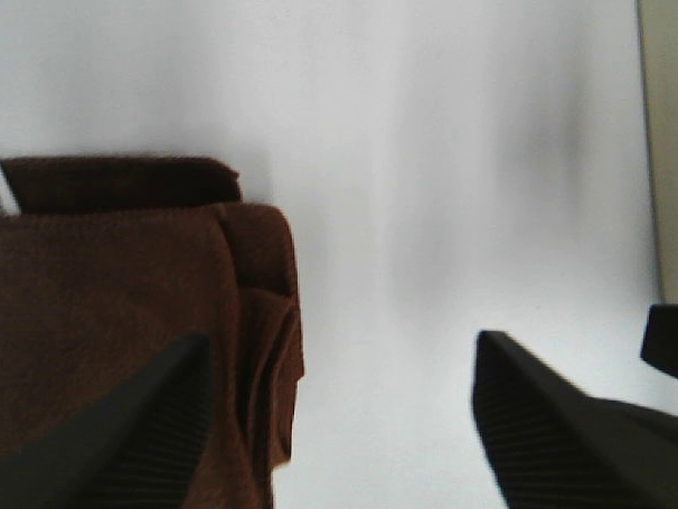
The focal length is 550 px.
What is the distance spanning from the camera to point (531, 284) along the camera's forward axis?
32.4 centimetres

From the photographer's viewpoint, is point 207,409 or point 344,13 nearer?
point 207,409

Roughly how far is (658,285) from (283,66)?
12.21 inches

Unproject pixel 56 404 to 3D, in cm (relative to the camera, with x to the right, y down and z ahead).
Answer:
(-9.3, 4.9, 18.8)

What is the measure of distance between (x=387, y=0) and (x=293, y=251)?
0.420ft

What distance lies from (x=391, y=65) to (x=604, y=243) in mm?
193

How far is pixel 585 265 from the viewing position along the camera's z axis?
348 millimetres

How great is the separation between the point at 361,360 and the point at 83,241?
137 mm

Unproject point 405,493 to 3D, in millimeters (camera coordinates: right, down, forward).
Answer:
(34, 121, 288)

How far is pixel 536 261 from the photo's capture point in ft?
1.064

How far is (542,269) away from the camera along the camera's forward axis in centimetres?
32.8

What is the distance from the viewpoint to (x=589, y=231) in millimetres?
346

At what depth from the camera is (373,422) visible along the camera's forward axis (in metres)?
0.273

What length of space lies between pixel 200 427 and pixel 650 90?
1.205 feet

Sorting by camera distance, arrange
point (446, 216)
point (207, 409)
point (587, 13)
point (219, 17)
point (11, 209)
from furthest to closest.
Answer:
point (587, 13) > point (446, 216) > point (219, 17) > point (11, 209) > point (207, 409)

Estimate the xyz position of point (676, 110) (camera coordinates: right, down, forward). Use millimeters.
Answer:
(215, -92, 350)

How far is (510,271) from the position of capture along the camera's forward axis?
1.030 ft

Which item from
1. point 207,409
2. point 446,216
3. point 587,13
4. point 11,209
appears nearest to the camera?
point 207,409

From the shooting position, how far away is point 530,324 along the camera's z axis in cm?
32.6

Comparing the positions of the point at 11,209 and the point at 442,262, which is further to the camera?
the point at 442,262

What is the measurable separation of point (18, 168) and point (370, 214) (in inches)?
5.68

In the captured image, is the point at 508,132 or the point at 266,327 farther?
the point at 508,132

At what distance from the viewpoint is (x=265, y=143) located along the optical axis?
230 millimetres
